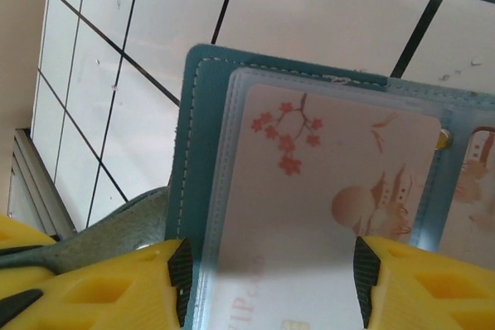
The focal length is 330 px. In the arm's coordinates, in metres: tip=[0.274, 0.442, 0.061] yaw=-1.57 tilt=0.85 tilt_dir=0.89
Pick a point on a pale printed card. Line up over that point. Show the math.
Pale printed card: pixel (332, 181)
Going straight down, the gripper lands at: (272, 255)
Gap right in the picture ≈ 0.015 m
Gap up in the picture ≈ 0.021 m
Picture right, in the arm's axes = (cos(yaw), sin(yaw)) = (cos(-1.57), sin(-1.57)) = (0.001, -1.000)
Picture up, in the arm's axes = (-sin(yaw), cos(yaw)) = (1.000, 0.001)
Move = gap right × picture right + gap up × picture up = 0.015 × (0.001, -1.000) + 0.021 × (1.000, 0.001) = (0.021, -0.015) m
Goal = tip + move = (0.274, 0.442) + (0.021, -0.015) = (0.295, 0.427) m
Distance to move = √(0.021² + (-0.015)²) = 0.026 m
Already lined up (within 0.02 m)? 0.026 ≥ 0.02, so no
